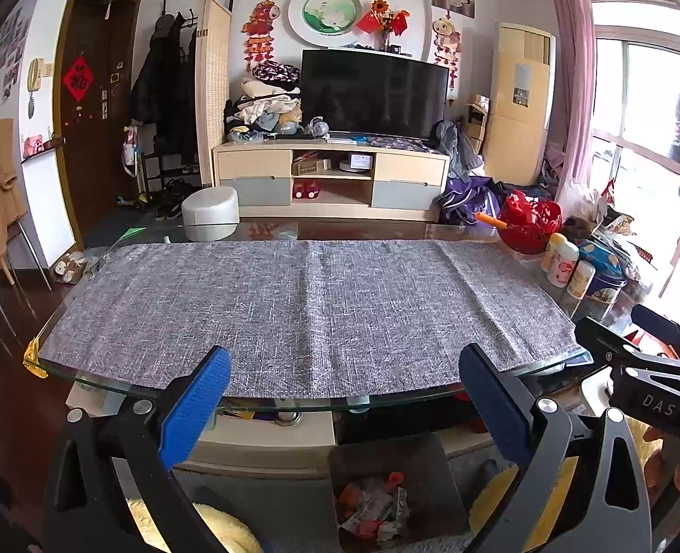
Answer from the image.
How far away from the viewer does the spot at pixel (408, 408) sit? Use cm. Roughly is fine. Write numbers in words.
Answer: Forty-seven centimetres
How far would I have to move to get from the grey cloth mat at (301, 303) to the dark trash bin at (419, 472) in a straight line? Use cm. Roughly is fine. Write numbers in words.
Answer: Thirty-four centimetres
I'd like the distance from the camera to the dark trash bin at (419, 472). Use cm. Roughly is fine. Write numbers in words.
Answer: Thirty-five centimetres
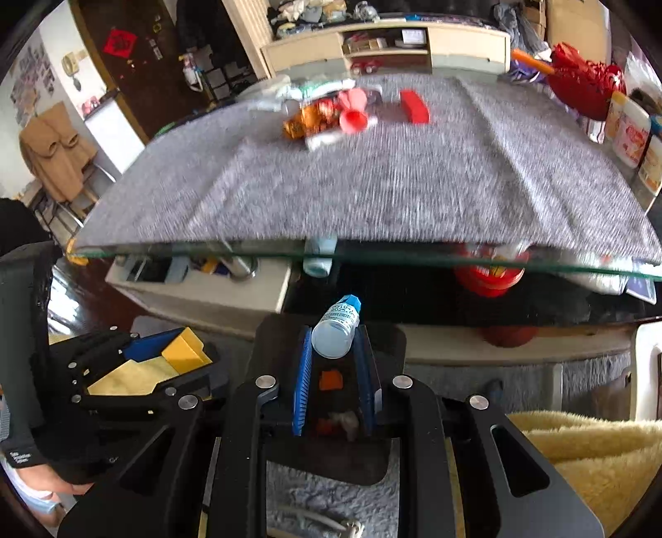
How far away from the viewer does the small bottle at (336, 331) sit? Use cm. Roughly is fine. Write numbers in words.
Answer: Eleven centimetres
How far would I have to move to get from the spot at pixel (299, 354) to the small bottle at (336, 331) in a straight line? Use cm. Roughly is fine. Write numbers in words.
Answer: Three centimetres
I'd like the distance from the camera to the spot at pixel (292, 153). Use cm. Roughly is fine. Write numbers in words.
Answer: Twenty-five centimetres
